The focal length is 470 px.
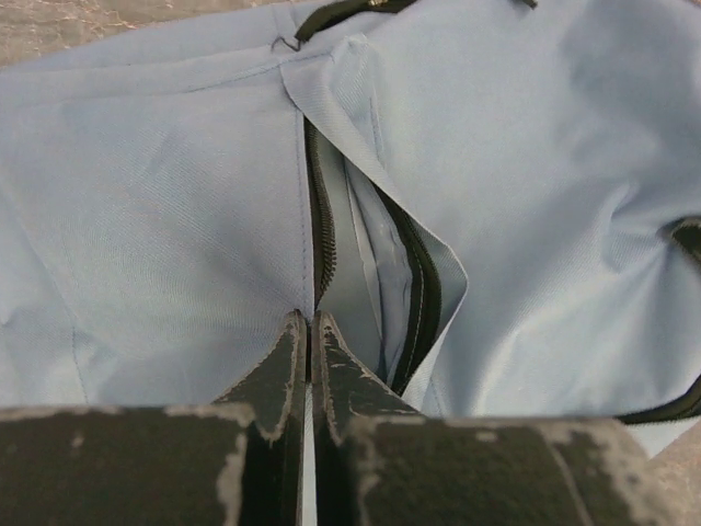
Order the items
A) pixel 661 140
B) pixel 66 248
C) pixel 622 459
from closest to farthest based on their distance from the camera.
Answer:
pixel 622 459 → pixel 66 248 → pixel 661 140

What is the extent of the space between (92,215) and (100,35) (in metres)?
0.201

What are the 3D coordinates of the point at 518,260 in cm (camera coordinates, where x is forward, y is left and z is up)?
(25.3, -8.7, 0.1)

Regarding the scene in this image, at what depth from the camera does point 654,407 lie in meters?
0.258

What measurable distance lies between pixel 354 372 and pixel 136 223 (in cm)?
15.5

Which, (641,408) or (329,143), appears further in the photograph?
(641,408)

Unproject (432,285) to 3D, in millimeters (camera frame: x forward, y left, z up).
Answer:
(231, -39, -11)

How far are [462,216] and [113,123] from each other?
18.0cm

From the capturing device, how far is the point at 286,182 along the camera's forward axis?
0.207 meters

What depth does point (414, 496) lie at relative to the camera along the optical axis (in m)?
0.030

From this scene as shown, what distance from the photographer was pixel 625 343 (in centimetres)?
26.0

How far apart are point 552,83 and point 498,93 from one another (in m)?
0.030

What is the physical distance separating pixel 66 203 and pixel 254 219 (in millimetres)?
92

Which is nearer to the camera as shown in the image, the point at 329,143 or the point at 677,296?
the point at 329,143

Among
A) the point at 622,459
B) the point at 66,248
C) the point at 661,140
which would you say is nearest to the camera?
the point at 622,459

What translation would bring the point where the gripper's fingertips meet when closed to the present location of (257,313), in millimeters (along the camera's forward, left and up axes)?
(65, 30, -4)

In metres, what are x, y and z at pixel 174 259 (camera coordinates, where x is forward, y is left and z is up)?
(0.211, 0.081, 0.002)

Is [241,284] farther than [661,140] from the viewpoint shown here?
No

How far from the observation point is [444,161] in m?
0.247

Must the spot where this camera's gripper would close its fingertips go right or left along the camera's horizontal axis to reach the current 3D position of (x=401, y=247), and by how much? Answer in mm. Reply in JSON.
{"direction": "right", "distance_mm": 37}

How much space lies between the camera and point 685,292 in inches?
9.83

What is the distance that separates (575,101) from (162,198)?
21.5 centimetres

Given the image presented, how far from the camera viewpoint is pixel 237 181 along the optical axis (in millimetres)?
206

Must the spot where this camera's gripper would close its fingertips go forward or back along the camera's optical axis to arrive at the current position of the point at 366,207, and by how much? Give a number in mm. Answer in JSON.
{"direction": "forward", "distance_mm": 80}

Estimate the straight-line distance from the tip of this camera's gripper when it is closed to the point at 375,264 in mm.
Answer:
92

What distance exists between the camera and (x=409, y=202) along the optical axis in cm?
24.2

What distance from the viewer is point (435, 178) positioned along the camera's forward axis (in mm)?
246
